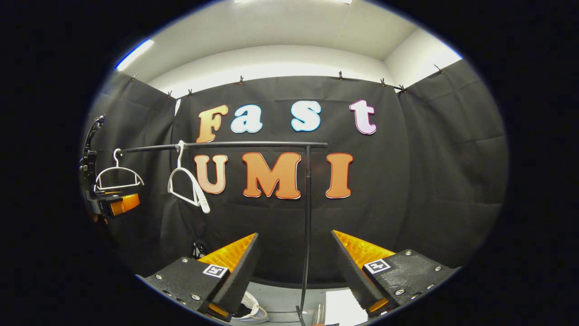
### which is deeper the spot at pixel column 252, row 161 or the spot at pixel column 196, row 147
the spot at pixel column 252, row 161

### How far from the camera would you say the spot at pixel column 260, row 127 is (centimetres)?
approx. 96.3 cm

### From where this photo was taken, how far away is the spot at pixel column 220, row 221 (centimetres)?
approx. 94.2 cm

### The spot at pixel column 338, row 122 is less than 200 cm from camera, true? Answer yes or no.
yes

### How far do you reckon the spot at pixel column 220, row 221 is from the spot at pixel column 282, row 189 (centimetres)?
approx. 58.3 cm

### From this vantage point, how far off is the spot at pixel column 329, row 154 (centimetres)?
approx. 89.4 cm

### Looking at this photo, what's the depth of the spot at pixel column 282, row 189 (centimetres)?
approx. 90.7 cm

